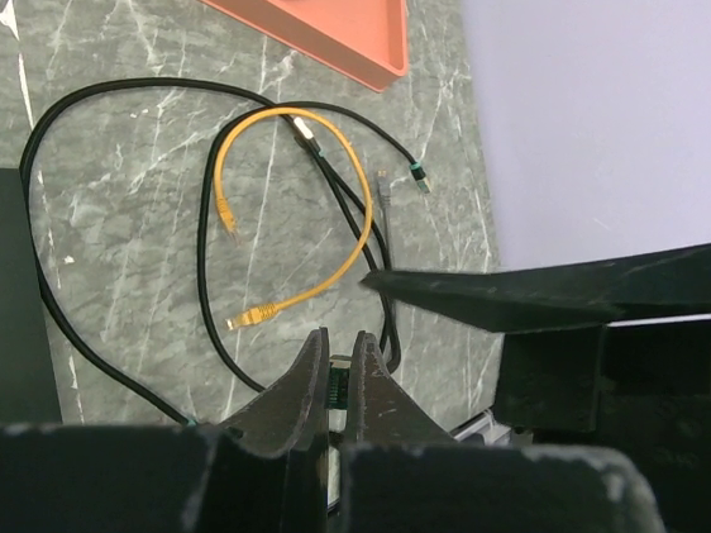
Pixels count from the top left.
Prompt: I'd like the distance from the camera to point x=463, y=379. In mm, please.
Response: ~651 millimeters

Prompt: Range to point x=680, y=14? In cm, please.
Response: ~59.8 centimeters

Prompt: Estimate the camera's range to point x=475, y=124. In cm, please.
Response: ~75.1 centimeters

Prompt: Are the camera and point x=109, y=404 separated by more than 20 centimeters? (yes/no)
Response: Yes

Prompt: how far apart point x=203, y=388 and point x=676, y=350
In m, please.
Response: ~0.331 meters

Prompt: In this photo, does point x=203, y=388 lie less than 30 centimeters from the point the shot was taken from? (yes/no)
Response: No

